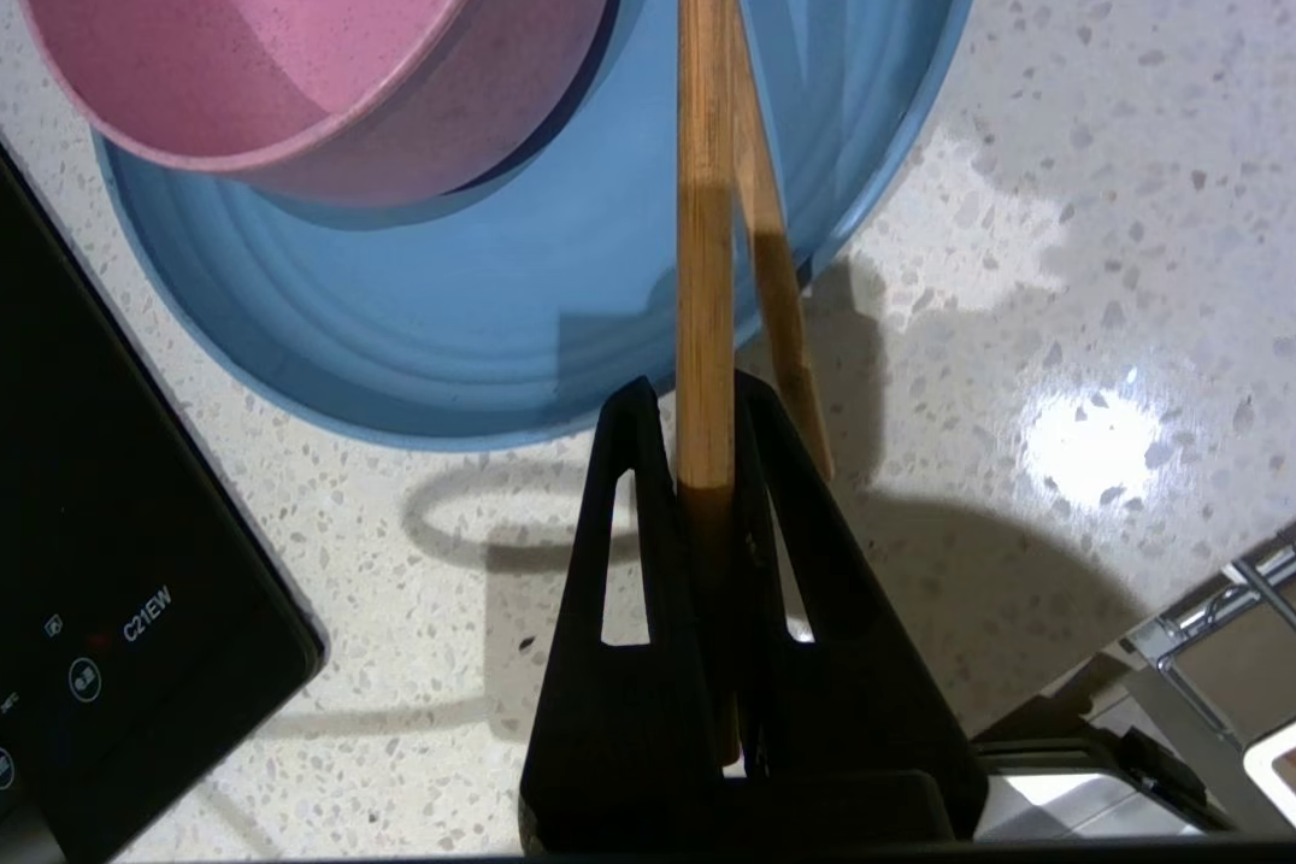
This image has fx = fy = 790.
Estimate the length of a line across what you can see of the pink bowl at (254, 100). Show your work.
Real size ≈ 9.3 cm
Edges: (72, 100), (557, 100)
Size in pixels = 557 - 72 = 485 px
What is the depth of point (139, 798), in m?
0.218
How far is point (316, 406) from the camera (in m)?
0.173
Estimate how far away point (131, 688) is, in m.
0.218
